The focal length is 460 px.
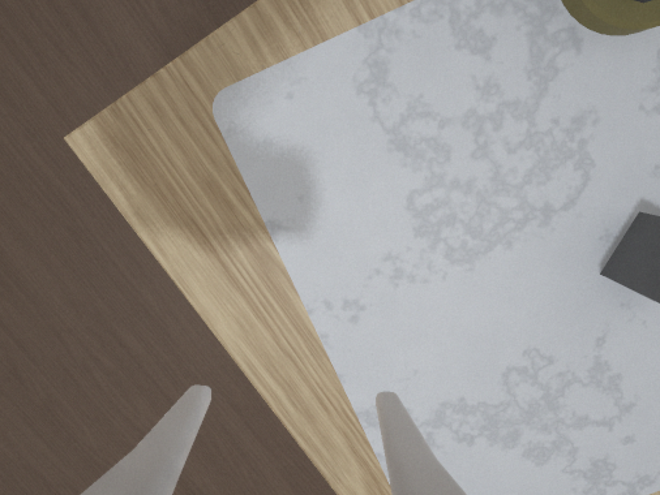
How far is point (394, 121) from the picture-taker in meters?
0.29

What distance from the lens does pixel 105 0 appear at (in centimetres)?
93.0

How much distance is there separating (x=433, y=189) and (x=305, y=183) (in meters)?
0.08

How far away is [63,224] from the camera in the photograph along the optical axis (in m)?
1.03

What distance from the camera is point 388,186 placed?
29.9 centimetres

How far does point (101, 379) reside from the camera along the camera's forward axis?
3.694 feet

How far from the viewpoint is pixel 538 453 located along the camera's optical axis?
1.154 ft

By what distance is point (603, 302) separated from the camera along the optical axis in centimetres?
32.4

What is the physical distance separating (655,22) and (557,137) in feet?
0.26

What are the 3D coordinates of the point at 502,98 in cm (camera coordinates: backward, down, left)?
(-28.9, -9.4, -10.9)

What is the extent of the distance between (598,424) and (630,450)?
37mm

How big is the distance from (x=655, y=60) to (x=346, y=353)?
10.82 inches

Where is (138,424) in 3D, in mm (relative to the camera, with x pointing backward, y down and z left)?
(-1158, 448, 484)

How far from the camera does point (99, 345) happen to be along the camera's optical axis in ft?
3.62

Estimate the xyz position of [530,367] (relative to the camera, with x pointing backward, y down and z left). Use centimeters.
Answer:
(-33.4, 8.8, -14.6)

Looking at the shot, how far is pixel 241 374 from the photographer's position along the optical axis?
3.730ft
